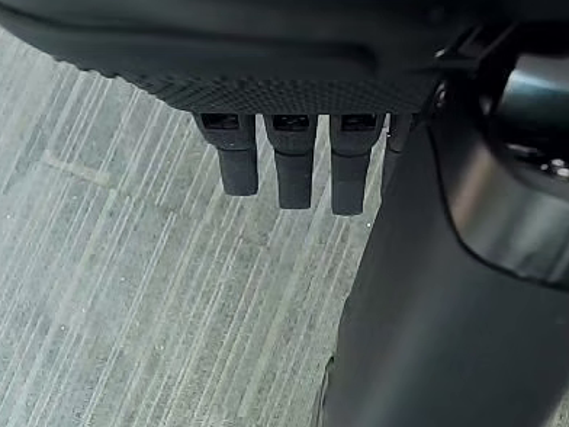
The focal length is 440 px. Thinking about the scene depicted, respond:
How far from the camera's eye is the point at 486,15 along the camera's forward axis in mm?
50

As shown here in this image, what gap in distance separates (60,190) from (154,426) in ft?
1.206

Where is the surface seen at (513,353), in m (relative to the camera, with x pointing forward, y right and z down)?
(0.060, 0.032, 0.020)

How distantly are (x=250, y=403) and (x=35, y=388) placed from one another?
1.035 feet

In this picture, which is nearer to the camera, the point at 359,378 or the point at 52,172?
the point at 359,378

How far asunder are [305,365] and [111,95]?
495mm

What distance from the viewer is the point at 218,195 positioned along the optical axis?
63.9cm

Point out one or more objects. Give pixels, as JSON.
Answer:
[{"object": "grey striped floor", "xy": [29, 304]}]

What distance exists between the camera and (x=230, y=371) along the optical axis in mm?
612

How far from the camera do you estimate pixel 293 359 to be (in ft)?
1.955

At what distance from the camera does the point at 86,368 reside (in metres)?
0.660

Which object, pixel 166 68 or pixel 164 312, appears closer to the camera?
pixel 166 68

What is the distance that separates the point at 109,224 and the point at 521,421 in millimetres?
675

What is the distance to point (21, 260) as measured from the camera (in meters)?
0.705

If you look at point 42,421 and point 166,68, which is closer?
point 166,68

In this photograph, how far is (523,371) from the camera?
0.201ft

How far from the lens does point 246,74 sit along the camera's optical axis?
6.5 centimetres

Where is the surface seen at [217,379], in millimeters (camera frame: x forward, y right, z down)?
(615, -89, 222)
